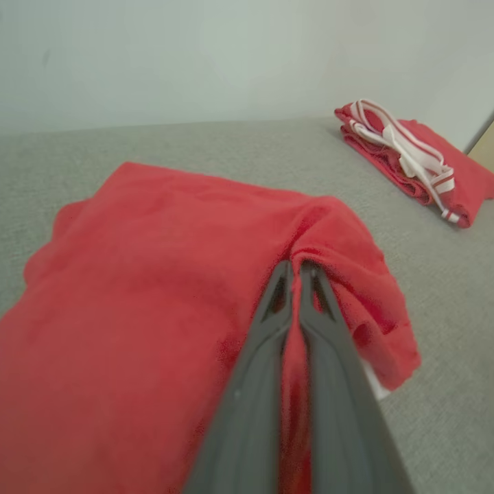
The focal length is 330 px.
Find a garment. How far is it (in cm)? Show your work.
Location: (427, 167)
Edge pixels: (342, 108), (480, 204)
Size in pixels = sqrt((480 - 342)^2 + (204 - 108)^2) = 168 px
True size: about 19.1 cm
Distance = focal length * true size / size in pixels = 330 * 19.1 / 168 = 37.5 cm
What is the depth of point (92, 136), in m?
0.263
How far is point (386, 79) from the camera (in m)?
0.679
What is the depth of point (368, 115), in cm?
38.3
